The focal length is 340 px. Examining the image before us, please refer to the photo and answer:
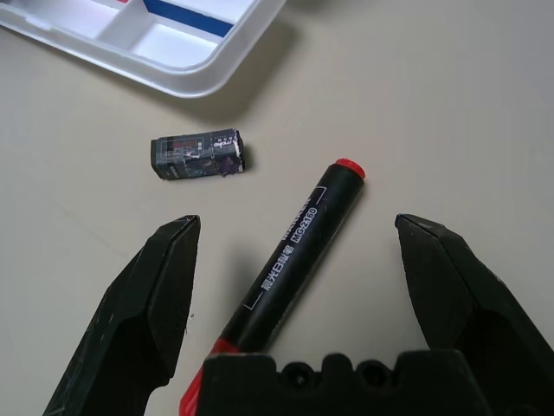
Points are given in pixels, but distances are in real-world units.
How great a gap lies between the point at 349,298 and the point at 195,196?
3.32 inches

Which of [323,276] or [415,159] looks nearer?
[323,276]

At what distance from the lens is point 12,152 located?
0.565 feet

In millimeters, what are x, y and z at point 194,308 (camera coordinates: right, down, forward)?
(-32, 42, 143)

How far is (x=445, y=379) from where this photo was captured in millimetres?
57

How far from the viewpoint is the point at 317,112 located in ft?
0.593

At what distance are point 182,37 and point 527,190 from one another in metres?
0.204

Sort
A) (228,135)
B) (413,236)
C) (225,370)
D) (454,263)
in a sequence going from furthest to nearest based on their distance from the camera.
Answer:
1. (228,135)
2. (413,236)
3. (454,263)
4. (225,370)

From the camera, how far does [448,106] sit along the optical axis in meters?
0.182

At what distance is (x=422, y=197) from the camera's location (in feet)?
0.533

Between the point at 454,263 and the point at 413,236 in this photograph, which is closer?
the point at 454,263

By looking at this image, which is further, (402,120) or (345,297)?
(402,120)

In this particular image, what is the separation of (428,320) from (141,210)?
0.126 m

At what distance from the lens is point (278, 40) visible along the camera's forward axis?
0.202 metres

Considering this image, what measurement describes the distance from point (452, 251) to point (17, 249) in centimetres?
17.2

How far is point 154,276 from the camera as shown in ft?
0.272

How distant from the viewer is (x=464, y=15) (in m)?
0.208

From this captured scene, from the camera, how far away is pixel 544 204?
161mm

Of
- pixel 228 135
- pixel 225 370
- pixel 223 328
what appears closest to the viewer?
pixel 225 370

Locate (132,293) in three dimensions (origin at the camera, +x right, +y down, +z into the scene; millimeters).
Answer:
(-32, 20, 78)

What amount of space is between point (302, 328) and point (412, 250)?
0.192 ft

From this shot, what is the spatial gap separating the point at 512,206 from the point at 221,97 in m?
0.157

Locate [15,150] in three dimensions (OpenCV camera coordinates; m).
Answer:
(-0.130, -0.029, 0.172)
